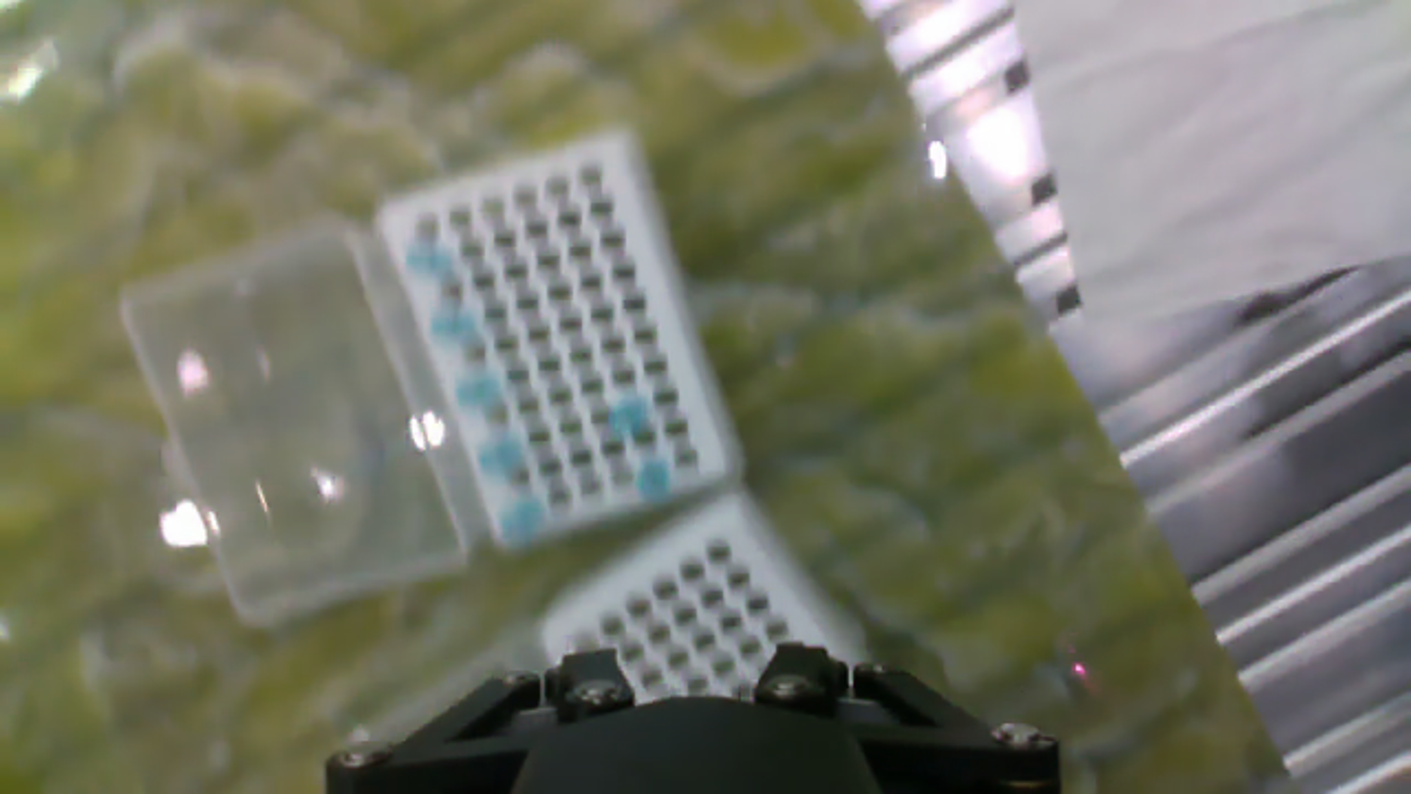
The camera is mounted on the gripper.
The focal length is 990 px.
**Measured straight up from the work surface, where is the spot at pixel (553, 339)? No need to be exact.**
~57 mm

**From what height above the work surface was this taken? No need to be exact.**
~365 mm

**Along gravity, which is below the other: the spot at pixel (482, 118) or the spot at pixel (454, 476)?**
the spot at pixel (482, 118)

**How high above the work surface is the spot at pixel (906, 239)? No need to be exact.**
~0 mm

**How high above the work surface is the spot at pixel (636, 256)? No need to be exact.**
~57 mm

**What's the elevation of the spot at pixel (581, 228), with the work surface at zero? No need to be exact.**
~57 mm

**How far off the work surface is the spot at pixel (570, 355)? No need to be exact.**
~57 mm

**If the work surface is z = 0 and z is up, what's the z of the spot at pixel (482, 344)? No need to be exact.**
~58 mm

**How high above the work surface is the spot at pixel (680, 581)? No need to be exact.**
~61 mm

